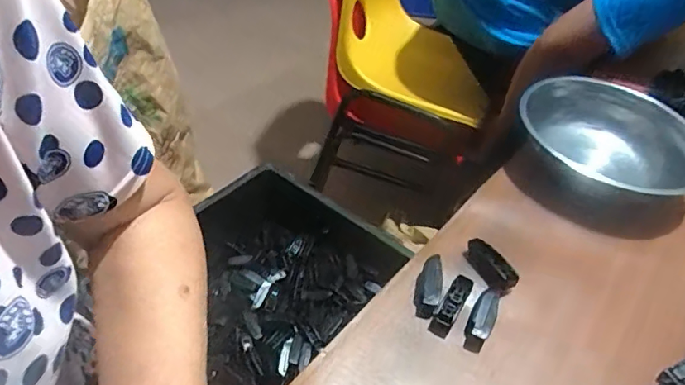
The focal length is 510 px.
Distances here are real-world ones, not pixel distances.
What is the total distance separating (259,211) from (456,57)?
2.026 feet

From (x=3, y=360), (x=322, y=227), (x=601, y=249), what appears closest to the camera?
(x=3, y=360)

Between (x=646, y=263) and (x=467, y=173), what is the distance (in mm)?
596

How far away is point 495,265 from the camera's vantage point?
0.47m

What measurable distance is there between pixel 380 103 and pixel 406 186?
0.19m

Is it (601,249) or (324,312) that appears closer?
(601,249)

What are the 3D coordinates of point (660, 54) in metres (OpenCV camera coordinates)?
(0.700, -0.303, 1.126)

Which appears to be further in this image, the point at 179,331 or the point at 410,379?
the point at 410,379

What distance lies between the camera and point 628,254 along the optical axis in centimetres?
51.3

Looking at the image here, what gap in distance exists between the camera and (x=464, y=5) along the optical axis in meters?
0.91

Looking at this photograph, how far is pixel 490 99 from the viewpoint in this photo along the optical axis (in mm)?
1135

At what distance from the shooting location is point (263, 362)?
763 mm

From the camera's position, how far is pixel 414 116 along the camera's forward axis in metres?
1.06

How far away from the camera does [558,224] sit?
21.03 inches

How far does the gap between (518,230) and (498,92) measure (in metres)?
0.66

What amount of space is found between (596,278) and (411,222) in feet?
2.27

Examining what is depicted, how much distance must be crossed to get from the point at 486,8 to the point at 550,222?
1.605 feet

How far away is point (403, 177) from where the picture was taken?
112.5 centimetres

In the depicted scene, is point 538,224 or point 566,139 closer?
point 538,224

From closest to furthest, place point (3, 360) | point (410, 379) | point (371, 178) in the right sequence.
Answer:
1. point (3, 360)
2. point (410, 379)
3. point (371, 178)

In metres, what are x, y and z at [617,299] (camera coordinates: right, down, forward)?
(0.250, 0.097, 0.465)

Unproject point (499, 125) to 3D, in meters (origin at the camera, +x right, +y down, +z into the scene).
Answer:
(0.358, -0.152, 1.169)

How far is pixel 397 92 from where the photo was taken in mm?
1060
